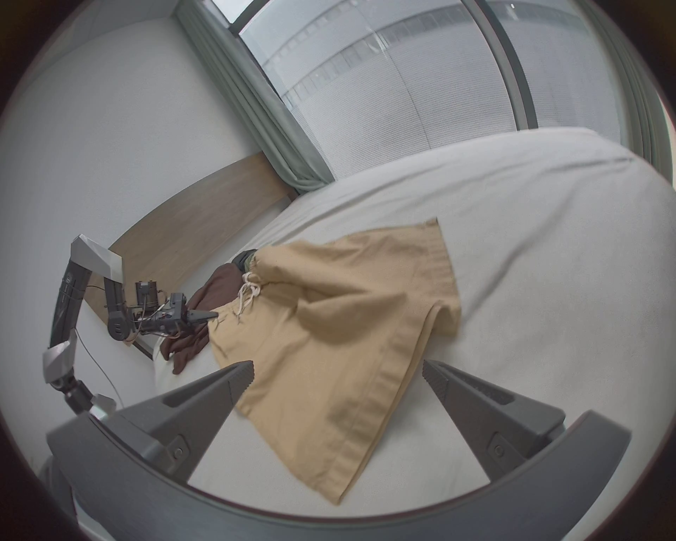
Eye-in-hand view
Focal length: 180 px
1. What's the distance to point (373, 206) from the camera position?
approx. 495 millimetres
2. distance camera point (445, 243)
approx. 248 millimetres
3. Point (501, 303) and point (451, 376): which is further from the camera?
point (501, 303)
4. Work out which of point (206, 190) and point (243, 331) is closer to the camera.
point (243, 331)
